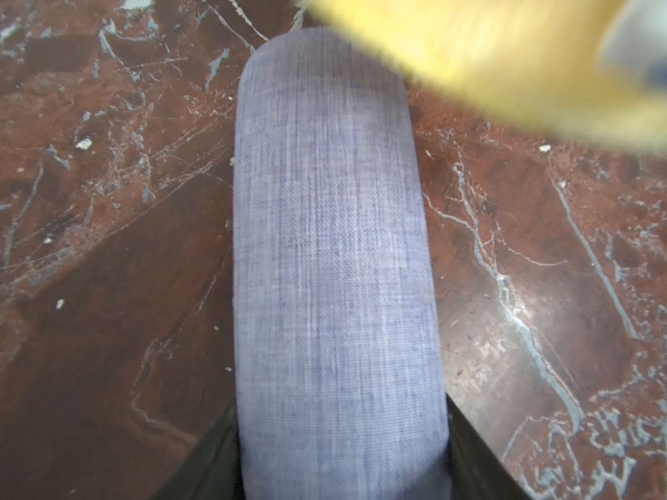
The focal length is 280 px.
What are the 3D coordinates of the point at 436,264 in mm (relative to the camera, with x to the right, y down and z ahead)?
(43, 6, 115)

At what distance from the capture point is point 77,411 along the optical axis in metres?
0.106

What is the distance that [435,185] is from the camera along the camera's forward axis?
0.399 feet

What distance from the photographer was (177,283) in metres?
0.115

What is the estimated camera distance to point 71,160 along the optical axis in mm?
126

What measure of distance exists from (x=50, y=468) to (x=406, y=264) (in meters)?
0.141

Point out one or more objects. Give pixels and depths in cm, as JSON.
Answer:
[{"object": "case", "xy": [332, 260], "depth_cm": 7.1}]

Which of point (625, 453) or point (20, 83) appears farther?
point (20, 83)

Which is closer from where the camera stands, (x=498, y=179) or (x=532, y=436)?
(x=532, y=436)

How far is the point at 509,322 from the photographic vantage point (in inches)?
4.31

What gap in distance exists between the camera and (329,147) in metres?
0.077

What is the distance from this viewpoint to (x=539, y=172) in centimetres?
12.2

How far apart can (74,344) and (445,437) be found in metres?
0.134

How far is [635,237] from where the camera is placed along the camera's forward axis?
0.379ft

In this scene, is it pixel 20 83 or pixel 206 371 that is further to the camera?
pixel 20 83

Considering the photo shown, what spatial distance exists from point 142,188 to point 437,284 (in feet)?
0.427

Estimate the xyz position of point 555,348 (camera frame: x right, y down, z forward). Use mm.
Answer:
(87, 36, 107)
